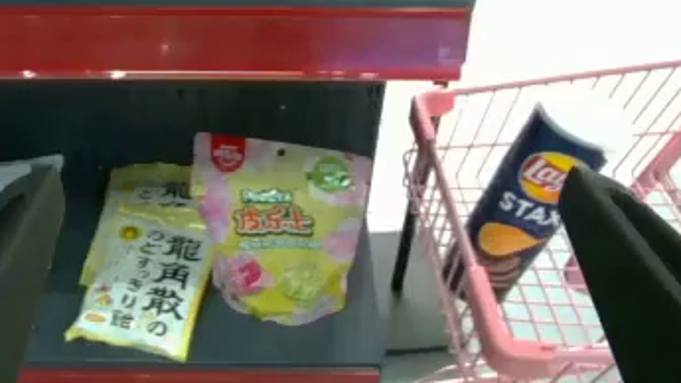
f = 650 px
How much distance separates the camera from point (283,58)?
37.8 centimeters

Determine whether point (101,68) or point (395,314) is closer to the camera.
point (101,68)

Which is closer to the camera if you compare point (79,68) and point (194,249)?
point (79,68)

How far is point (472,233) from me, looking through this camera?
58.8 centimeters

Next, the distance between point (472,233) and point (101,68).
35.4 centimeters

Distance between point (194,249) and point (283,58) please
40.4 centimeters

